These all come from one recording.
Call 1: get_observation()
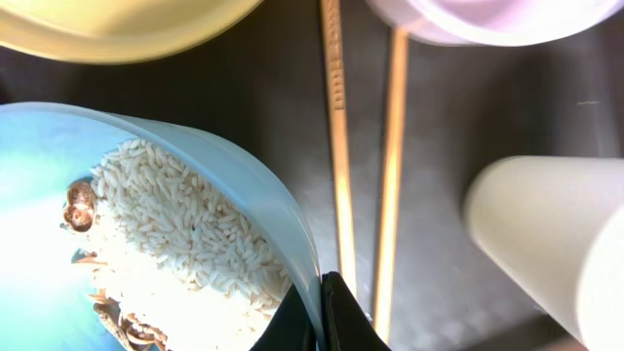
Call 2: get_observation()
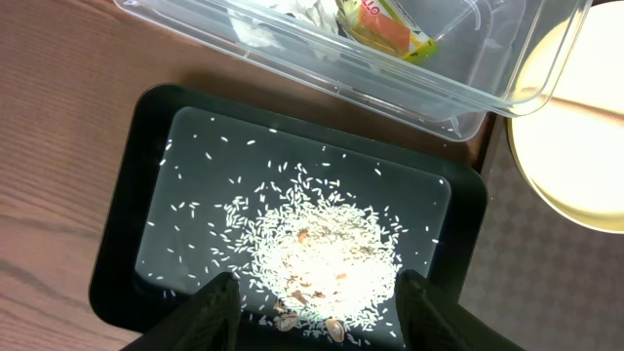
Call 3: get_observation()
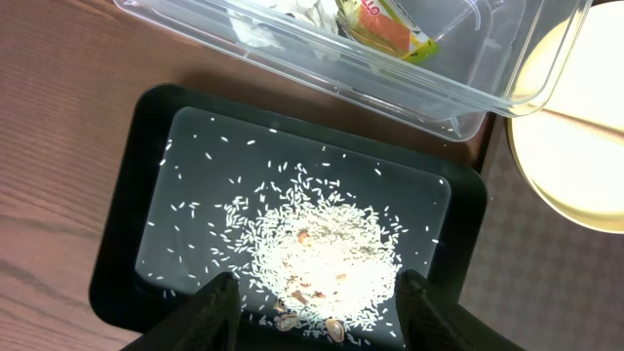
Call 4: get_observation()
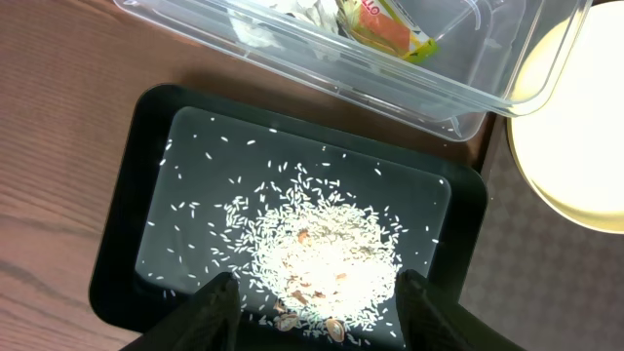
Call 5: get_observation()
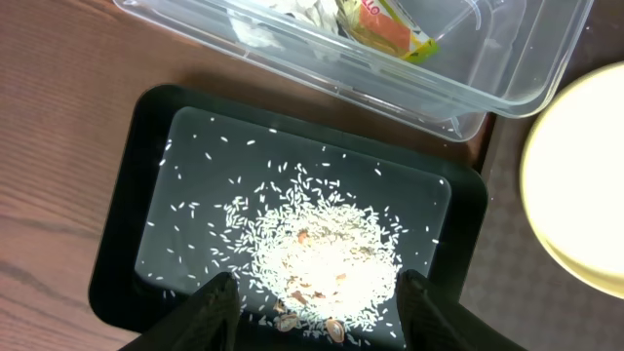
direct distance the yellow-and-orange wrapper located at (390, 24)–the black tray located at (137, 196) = 24.8cm
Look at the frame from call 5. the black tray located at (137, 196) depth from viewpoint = 26.1cm
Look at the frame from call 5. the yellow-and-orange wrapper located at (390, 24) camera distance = 24.9cm
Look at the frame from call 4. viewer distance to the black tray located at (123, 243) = 25.7cm
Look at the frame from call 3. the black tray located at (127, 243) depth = 26.1cm
